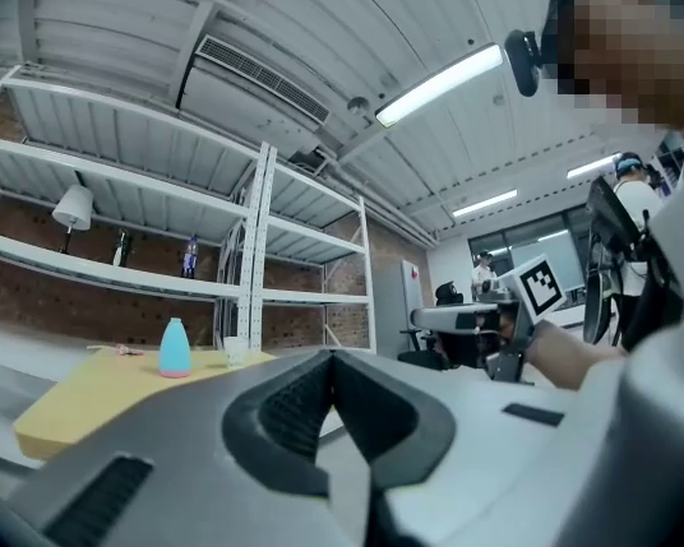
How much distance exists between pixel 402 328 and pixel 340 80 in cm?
265.0

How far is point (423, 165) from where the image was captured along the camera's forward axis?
2.399 m

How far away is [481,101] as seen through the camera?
1.336 metres

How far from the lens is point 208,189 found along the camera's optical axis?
4.096 ft

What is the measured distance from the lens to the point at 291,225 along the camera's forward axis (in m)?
1.118

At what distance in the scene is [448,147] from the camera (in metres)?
2.048

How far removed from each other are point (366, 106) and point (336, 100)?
49.4cm

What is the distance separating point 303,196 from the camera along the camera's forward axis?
1476mm

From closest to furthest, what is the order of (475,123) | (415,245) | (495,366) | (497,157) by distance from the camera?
(495,366) < (475,123) < (497,157) < (415,245)

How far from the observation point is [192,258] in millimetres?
778

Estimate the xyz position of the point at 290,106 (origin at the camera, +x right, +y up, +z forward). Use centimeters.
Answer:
(-44.8, 146.8, 130.6)

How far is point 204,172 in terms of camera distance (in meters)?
1.074

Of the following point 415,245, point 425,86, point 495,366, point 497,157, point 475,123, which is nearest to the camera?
point 495,366

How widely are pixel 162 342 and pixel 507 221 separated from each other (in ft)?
18.225

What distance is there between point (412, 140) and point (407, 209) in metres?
1.574

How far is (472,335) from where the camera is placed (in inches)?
8.85

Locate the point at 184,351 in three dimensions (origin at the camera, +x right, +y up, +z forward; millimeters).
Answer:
(-378, -198, 374)

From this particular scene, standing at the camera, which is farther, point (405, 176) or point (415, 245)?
point (415, 245)

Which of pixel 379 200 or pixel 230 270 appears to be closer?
pixel 230 270

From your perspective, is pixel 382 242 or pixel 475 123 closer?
pixel 475 123

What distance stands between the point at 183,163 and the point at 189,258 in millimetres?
774

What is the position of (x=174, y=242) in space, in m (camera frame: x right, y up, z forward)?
(-1.197, 0.198, 1.094)

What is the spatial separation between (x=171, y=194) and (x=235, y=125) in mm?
1231
